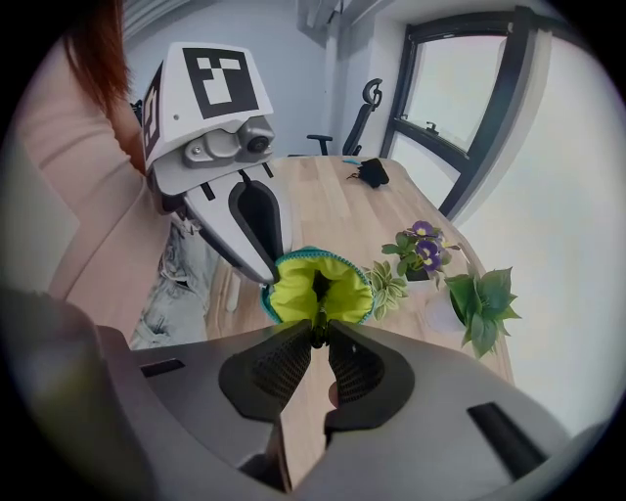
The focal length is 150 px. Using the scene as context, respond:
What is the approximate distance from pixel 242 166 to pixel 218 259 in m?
0.323

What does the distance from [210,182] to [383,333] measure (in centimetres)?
15.7

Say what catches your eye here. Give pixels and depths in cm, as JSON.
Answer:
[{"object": "dark pen", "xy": [320, 329], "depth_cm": 11.2}]

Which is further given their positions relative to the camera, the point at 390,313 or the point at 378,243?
the point at 378,243

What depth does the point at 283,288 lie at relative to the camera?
0.141 m

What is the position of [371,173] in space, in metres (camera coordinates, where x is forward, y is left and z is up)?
(0.515, -0.198, 0.293)

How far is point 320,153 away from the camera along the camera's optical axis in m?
1.769

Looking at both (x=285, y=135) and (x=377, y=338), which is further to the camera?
(x=285, y=135)

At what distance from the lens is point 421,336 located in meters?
0.242

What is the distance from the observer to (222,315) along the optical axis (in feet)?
0.864

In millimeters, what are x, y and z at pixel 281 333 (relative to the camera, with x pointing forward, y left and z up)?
(83, 24, -52)

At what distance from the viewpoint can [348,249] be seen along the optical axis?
367 millimetres

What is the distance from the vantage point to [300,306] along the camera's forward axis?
0.142 metres

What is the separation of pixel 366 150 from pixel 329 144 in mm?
672

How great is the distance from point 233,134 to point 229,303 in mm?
311

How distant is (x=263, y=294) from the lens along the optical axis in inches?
5.84

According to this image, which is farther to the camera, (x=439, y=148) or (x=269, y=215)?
(x=439, y=148)

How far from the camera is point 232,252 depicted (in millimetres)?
102
